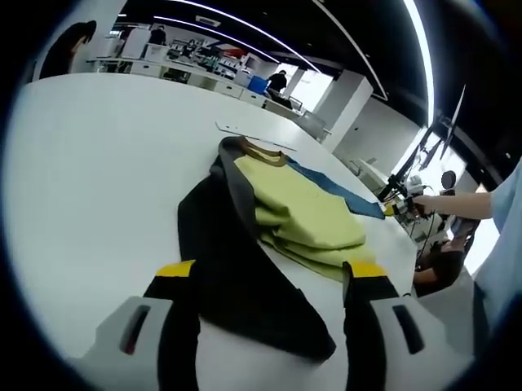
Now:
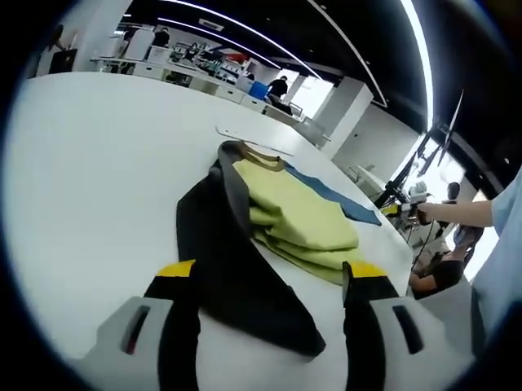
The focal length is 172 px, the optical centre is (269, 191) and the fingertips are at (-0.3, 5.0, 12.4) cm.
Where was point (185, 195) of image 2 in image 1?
[186, 196]
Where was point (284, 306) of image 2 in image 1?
[293, 310]
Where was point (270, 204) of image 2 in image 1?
[276, 204]
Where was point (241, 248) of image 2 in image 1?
[245, 249]
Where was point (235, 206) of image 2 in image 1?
[239, 206]
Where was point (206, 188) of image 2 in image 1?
[208, 188]
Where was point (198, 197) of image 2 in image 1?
[199, 197]
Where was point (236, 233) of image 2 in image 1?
[241, 234]
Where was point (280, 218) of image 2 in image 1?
[288, 218]
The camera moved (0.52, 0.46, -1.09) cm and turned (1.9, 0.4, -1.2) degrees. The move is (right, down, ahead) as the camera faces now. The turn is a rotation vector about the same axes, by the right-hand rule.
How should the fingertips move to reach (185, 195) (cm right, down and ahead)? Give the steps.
Same point in image 1: (186, 196)
Lens distortion: small
Corrected for the turn = (186, 196) rotated by (-1.9, -0.4, 1.2) degrees = (184, 200)
Shift in y = 200 - 195 = 5 px, too small to triangulate
Depth: about 19.2 cm
Right of the camera: about -10.2 cm
Down from the camera: about 0.5 cm
Offset = (right, down, depth) - fingertips = (-10.2, 0.5, 19.2) - (-0.3, 5.0, 12.4) = (-9.9, -4.5, 6.8) cm
Between the fingers? no
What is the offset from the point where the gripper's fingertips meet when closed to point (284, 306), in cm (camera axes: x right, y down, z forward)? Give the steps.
Same point in image 1: (293, 310)
Lens distortion: too large to triangulate
Depth: about 12.9 cm
Right of the camera: about 1.4 cm
Down from the camera: about 10.4 cm
Offset = (right, down, depth) - fingertips = (1.4, 10.4, 12.9) - (-0.3, 5.0, 12.4) = (1.7, 5.4, 0.5) cm
Between the fingers? no
